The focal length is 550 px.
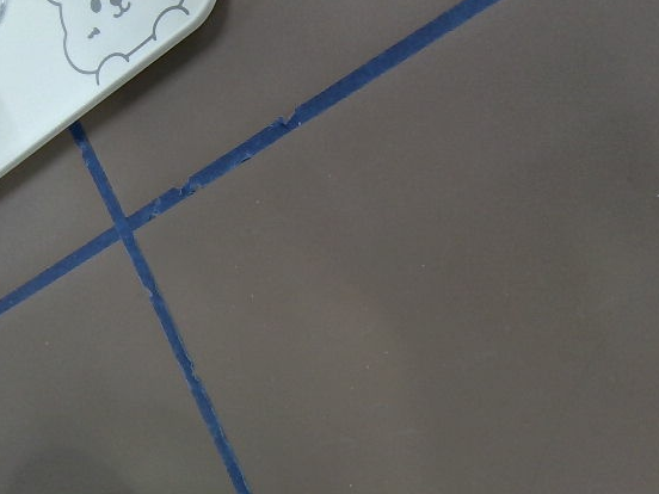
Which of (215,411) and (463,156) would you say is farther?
(215,411)

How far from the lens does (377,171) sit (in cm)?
30.0

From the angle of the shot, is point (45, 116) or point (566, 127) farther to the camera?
point (45, 116)

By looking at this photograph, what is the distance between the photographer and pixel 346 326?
31.4cm

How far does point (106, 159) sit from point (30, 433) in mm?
209

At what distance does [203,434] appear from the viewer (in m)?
0.350

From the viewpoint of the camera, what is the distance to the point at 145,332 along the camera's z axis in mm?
358

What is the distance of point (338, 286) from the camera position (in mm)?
313

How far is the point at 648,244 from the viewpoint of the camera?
0.858 ft

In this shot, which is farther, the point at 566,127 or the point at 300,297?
the point at 300,297

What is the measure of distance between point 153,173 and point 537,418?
26.2 centimetres

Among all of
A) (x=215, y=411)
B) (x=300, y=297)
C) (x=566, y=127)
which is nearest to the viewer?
(x=566, y=127)

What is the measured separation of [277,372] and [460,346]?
0.109 m

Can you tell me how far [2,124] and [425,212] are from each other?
300 millimetres

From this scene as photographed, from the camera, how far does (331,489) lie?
0.325 meters

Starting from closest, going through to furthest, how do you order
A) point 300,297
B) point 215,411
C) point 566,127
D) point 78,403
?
point 566,127
point 300,297
point 215,411
point 78,403

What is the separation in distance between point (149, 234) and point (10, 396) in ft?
0.575

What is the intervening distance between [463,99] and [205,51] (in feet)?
0.509

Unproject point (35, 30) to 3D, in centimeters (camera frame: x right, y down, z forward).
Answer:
(-19.8, -14.6, 36.5)

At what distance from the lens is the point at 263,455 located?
338 millimetres

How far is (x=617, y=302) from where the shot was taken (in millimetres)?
268

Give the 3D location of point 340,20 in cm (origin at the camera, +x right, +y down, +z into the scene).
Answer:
(0.6, -12.4, 29.9)

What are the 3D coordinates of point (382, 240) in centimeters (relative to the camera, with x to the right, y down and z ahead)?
(2.9, -0.4, 30.3)
